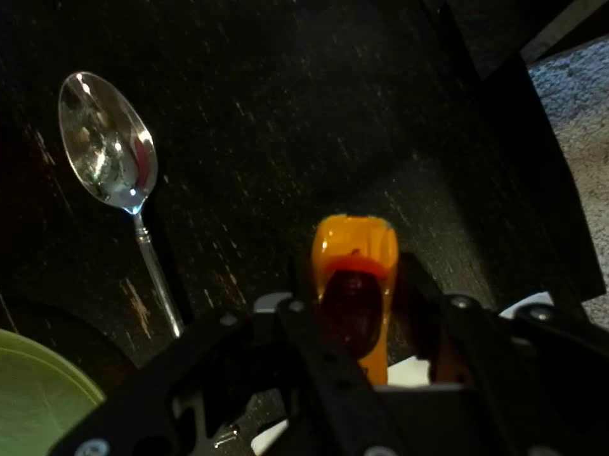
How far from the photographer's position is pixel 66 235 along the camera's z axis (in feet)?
0.775

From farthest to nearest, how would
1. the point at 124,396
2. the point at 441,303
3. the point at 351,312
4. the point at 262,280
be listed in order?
the point at 262,280 → the point at 351,312 → the point at 441,303 → the point at 124,396

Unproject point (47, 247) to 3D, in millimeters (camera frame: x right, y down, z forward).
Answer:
(-135, 10, 236)

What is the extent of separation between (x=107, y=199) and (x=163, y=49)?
0.282 feet

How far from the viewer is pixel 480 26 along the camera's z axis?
477 mm

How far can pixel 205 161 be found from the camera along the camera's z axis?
0.239 metres

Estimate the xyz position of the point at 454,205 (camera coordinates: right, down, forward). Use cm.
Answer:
(7.5, -1.1, 24.2)

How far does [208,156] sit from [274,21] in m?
0.080

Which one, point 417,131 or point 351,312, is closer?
point 351,312

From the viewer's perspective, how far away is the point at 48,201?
0.237 meters

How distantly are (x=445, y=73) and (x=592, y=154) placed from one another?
1.702 ft

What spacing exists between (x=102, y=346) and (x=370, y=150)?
0.172 m

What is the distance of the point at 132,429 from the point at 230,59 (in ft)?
0.671

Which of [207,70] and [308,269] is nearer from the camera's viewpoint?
[308,269]

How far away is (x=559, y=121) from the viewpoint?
661 mm

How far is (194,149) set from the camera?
0.240m

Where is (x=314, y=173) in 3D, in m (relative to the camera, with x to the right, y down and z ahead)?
(0.005, -0.028, 0.241)

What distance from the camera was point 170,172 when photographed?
9.40 inches

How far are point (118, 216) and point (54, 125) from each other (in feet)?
0.198

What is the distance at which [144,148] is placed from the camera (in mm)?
224

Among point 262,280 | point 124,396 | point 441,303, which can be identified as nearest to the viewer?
point 124,396

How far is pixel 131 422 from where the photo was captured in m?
0.084

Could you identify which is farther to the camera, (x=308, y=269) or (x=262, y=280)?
(x=262, y=280)
